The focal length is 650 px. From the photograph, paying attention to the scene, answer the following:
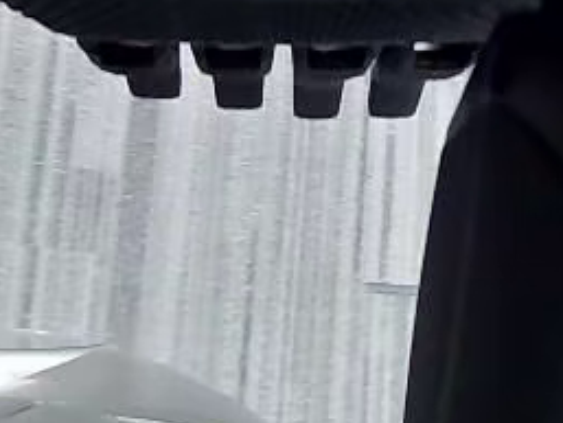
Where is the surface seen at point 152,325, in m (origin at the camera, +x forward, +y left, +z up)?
(0.666, 0.131, -0.114)

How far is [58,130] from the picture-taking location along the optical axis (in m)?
0.63

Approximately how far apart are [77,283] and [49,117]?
0.538 feet

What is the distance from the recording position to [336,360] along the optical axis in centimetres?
74.9

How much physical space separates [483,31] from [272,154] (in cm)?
65.7

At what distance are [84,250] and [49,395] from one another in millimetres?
298

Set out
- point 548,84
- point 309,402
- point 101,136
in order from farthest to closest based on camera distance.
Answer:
point 309,402 > point 101,136 > point 548,84

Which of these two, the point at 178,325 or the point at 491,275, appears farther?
the point at 178,325

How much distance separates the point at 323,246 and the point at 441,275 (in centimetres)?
68.2

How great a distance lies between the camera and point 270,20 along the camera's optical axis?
70 millimetres

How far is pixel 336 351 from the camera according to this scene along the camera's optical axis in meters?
0.75

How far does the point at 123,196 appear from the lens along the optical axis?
0.66 metres

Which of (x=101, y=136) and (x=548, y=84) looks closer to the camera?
(x=548, y=84)

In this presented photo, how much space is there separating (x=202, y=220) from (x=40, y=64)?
222 mm

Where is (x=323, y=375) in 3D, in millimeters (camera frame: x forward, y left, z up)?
(743, -46, -183)

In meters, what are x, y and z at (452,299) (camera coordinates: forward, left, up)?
(0.062, -0.016, -0.008)

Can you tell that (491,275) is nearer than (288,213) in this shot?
Yes

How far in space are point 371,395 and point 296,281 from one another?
0.541 ft

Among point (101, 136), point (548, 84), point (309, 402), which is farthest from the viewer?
point (309, 402)

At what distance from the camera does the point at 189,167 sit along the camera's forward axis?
0.68 meters

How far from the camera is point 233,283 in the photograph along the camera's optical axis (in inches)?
27.58

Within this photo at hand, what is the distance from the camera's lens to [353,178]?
76.1 centimetres

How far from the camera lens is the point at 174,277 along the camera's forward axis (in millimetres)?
675
